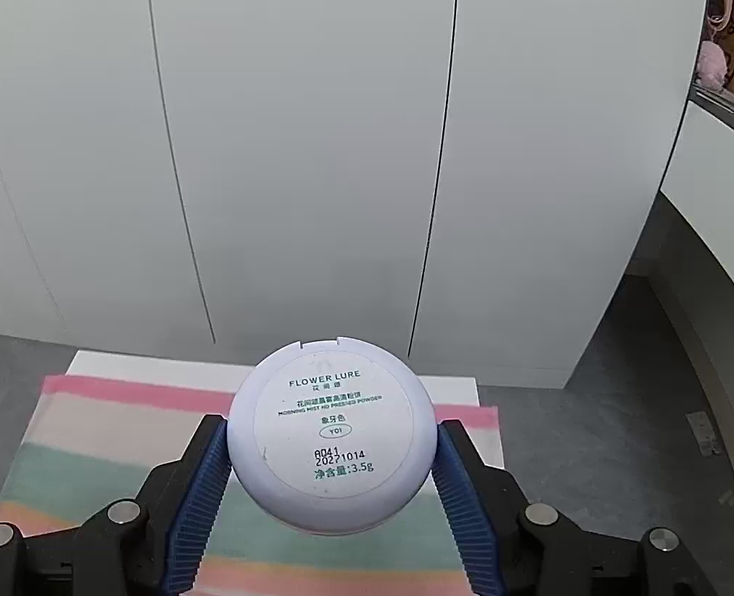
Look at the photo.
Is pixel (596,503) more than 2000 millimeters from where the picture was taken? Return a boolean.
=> false
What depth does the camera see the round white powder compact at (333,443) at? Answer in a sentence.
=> It's roughly 111 millimeters from the lens.
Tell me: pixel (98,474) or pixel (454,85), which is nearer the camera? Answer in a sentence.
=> Pixel (98,474) sits closer.
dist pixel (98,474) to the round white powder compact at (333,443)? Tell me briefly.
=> approx 432 millimeters
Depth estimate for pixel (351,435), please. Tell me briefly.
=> About 113 millimeters from the camera.
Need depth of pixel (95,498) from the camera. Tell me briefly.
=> About 374 millimeters from the camera.
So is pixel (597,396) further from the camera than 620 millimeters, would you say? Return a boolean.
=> true
